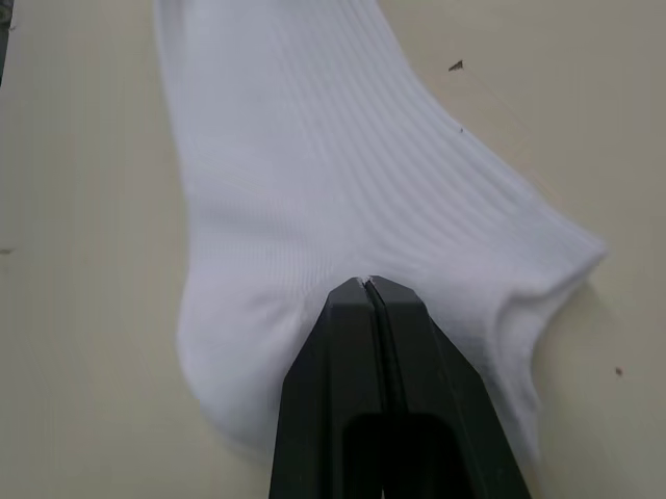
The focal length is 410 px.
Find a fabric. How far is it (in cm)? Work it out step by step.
Position in the image: (329, 174)
Edges: (190, 228), (579, 228)
Size in the image = 579 − 190 = 389 px
True size ≈ 10.1 cm
Depth = focal length × true size ÷ size in the image = 410 × 10.1 ÷ 389 = 10.6 cm
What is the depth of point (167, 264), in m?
0.111
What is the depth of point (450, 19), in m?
0.151
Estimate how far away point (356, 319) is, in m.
0.073
